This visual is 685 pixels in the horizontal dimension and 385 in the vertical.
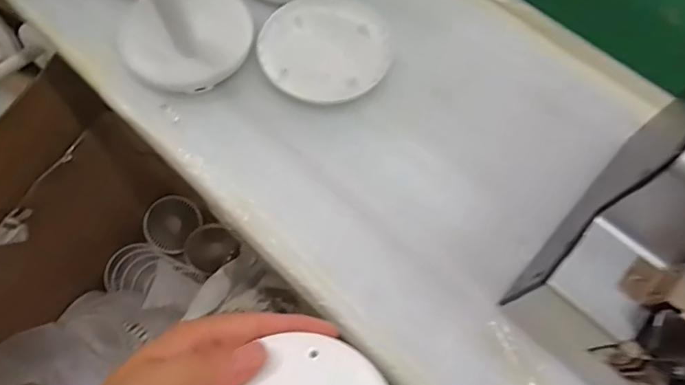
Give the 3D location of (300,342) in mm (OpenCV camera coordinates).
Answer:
(-22, 78, 239)

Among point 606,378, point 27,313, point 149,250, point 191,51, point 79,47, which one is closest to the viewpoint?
point 606,378

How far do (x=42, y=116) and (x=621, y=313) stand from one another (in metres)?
0.748

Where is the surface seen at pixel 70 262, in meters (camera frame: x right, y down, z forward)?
(-0.505, 0.129, 0.842)

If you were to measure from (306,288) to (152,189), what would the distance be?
0.801 meters

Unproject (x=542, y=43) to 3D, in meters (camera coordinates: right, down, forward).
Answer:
(0.176, -0.131, 0.407)

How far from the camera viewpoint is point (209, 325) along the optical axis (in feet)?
0.824

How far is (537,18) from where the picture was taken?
42.9cm

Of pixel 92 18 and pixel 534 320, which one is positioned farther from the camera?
pixel 92 18

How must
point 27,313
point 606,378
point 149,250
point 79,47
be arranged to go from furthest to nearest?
point 149,250, point 27,313, point 79,47, point 606,378

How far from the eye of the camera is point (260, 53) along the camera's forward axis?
38.2 centimetres

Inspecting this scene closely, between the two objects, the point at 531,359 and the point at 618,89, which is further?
the point at 618,89

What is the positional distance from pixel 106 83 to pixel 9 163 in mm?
402

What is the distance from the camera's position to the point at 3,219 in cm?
67.0

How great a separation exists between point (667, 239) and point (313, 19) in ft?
1.014

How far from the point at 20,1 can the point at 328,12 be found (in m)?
0.288

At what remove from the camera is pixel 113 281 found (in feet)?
3.236

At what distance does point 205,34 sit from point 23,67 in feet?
1.766

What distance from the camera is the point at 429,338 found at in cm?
31.3

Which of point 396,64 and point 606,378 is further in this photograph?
point 396,64

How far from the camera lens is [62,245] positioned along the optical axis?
80.4 cm

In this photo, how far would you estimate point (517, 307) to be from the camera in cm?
31.4

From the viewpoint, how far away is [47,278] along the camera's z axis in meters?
0.807
